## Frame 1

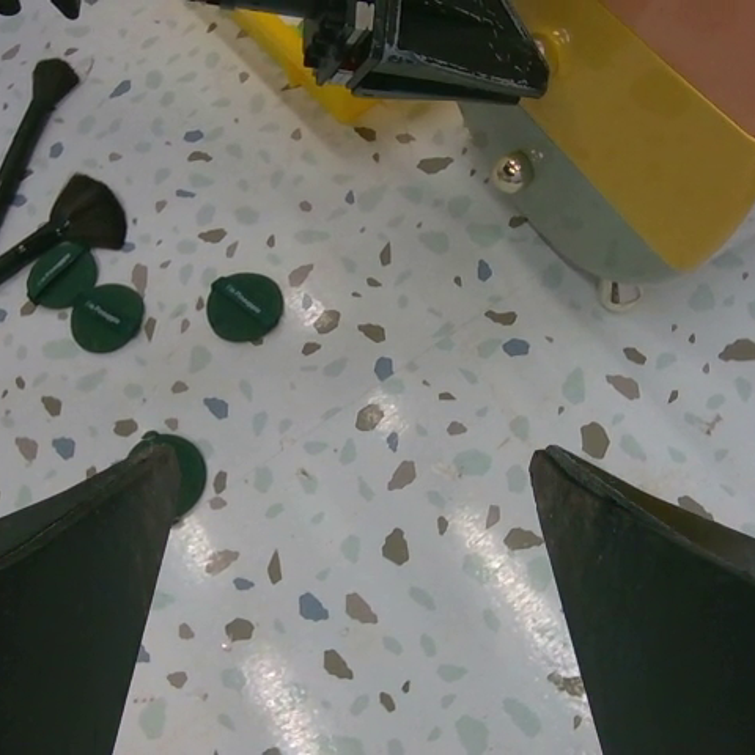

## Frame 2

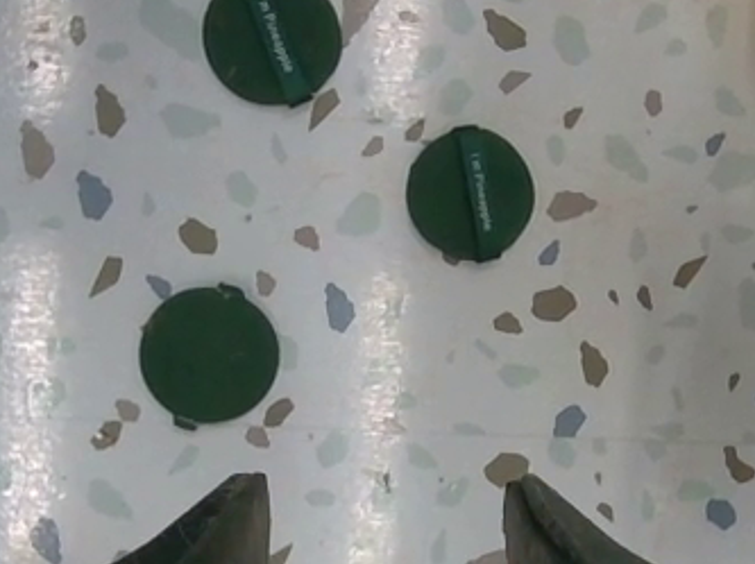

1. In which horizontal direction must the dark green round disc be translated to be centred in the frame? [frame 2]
right
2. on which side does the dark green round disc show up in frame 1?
left
